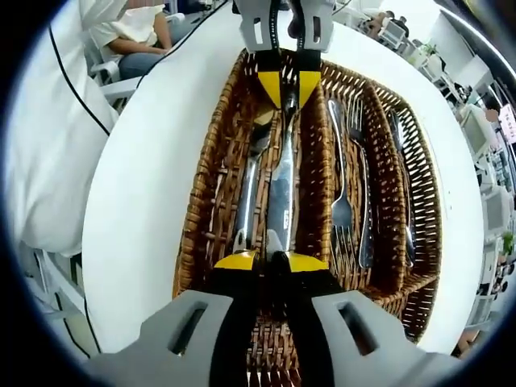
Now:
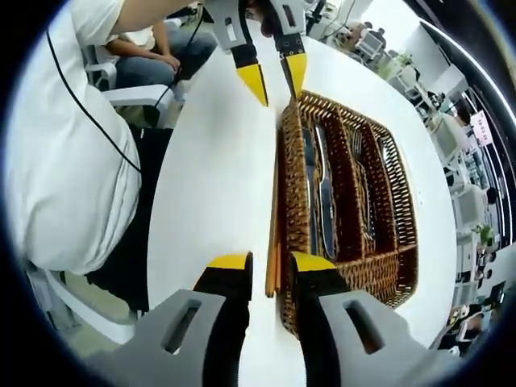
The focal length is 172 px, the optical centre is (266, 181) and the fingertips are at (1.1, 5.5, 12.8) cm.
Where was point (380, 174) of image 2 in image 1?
[390, 159]
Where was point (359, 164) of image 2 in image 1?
[356, 144]
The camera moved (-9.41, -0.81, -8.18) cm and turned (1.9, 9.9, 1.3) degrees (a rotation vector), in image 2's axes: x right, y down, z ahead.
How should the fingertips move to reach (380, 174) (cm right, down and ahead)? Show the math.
Match in image 1: (390, 159)
Lens distortion: too large to triangulate
Depth by eye ≈ 24.3 cm
Right of the camera ≈ 19.3 cm
Down from the camera ≈ -1.2 cm
From the fingertips = (right, down, depth) − fingertips = (19.3, -1.2, 24.3) − (1.1, 5.5, 12.8) = (18.2, -6.7, 11.5) cm
Would closing now pinch that exact spot? no
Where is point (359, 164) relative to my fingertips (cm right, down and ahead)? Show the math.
Match in image 1: (356, 144)
Lens distortion: too large to triangulate
Depth by eye ≈ 27.5 cm
Right of the camera ≈ 16.6 cm
Down from the camera ≈ -3.1 cm
From the fingertips = (right, down, depth) − fingertips = (16.6, -3.1, 27.5) − (1.1, 5.5, 12.8) = (15.5, -8.6, 14.7) cm
Would closing now pinch that exact spot? no
